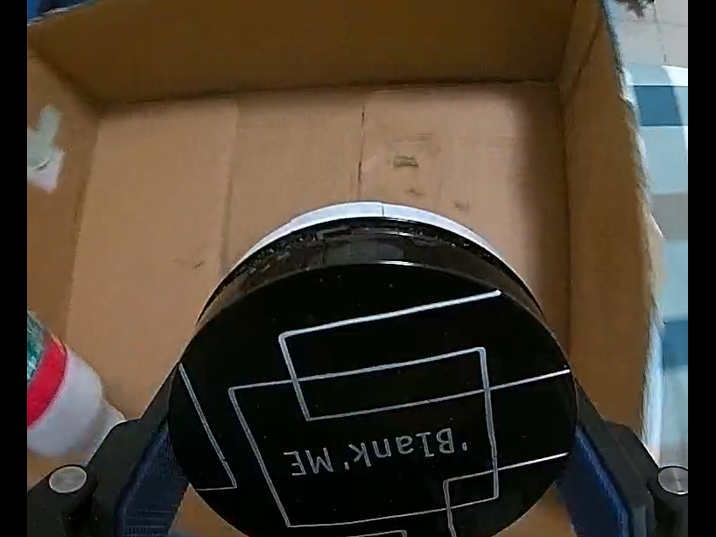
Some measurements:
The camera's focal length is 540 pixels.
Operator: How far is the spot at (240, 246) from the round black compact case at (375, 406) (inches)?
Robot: 9.6
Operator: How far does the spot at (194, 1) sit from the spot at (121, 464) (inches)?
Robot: 9.8
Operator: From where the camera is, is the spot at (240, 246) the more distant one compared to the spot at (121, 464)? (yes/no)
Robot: Yes
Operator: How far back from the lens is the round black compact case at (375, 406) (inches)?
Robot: 3.8
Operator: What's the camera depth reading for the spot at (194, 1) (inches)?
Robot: 9.9
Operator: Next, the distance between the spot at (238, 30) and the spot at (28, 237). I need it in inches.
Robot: 7.4
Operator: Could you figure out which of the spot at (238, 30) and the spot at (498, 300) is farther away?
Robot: spot at (238, 30)
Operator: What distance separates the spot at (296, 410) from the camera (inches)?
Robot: 3.8
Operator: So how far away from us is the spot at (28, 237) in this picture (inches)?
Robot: 11.9
